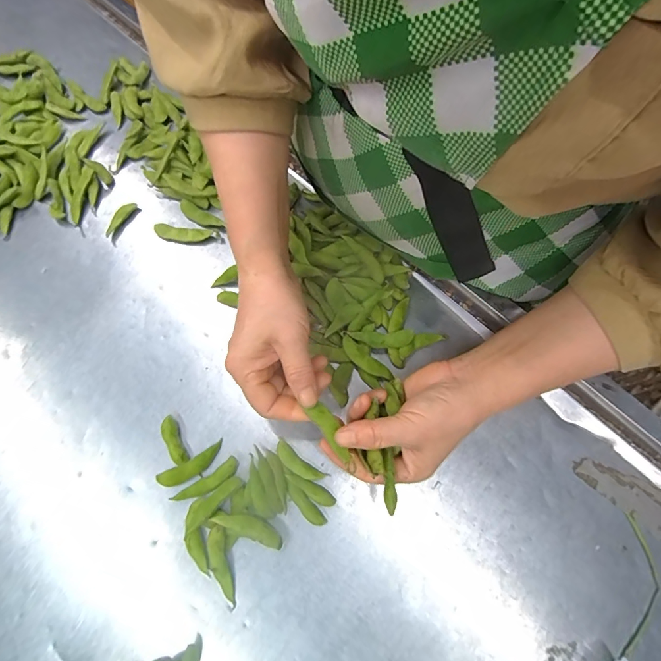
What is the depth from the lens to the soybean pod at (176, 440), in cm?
35.8
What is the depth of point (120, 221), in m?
0.441
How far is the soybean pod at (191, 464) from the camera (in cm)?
34.9
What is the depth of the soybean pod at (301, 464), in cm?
35.0
